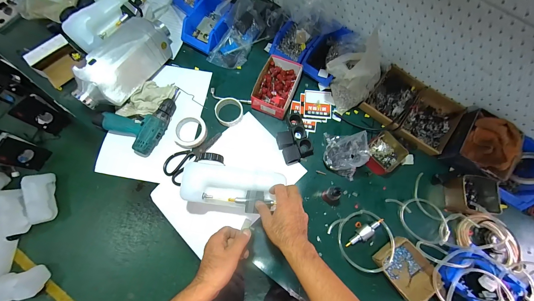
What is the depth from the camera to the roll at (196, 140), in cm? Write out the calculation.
Opposite edges: (175, 132), (207, 132)
Real span across the view ≈ 9.8 cm
Apparent span = 207 - 175 = 32 px
Focal length ≈ 230 px
Depth = focal length × real span / apparent span = 230 × 9.8 / 32 = 70.4 cm
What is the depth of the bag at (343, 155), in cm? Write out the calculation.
Opposite edges: (352, 134), (352, 180)
Real span across the view ≈ 13.4 cm
Apparent span = 180 - 134 = 46 px
Depth = focal length × real span / apparent span = 230 × 13.4 / 46 = 67.0 cm
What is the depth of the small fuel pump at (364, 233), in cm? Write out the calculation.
Opposite edges: (346, 247), (383, 219)
Real span across the view ≈ 12.8 cm
Apparent span = √((383 - 346)² + (247 - 219)²) = 46 px
Depth = focal length × real span / apparent span = 230 × 12.8 / 46 = 64.0 cm
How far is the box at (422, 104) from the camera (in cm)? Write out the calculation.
Opposite edges: (376, 85), (453, 132)
Real span across the view ≈ 28.7 cm
Apparent span = √((453 - 376)² + (132 - 85)²) = 90 px
Depth = focal length × real span / apparent span = 230 × 28.7 / 90 = 73.3 cm
